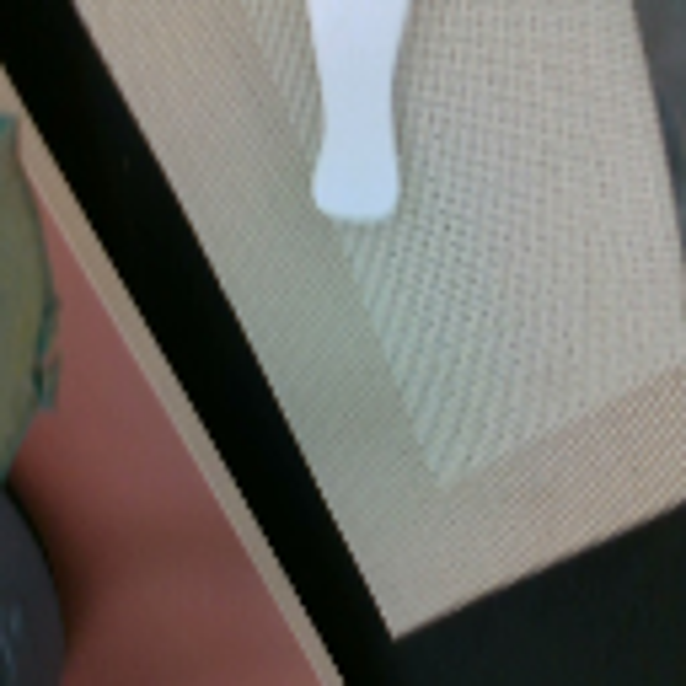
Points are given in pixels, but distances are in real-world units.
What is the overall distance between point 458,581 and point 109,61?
0.185 m

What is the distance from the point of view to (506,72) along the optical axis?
0.195m

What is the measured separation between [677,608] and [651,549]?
0.030 metres

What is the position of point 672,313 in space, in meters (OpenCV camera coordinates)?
(0.112, -0.009, 0.223)

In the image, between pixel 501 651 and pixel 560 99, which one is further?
pixel 501 651

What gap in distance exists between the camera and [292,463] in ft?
0.774

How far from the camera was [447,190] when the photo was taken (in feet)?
0.674

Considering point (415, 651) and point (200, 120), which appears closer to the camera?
point (200, 120)

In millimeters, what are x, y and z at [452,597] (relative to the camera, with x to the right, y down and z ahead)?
(44, 74, 261)

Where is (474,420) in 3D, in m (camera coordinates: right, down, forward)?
(0.047, 0.019, 0.234)

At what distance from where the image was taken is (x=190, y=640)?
232 mm

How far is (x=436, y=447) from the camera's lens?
0.237m

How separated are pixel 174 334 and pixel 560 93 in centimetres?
13.4

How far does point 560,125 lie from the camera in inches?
7.89

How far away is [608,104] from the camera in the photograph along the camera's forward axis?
7.83 inches

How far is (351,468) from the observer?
238 millimetres

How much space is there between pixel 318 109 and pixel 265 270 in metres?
0.042

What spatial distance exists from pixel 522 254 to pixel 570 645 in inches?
5.34

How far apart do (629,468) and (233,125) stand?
16.9 cm

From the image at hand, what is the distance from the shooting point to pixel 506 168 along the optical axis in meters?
0.204
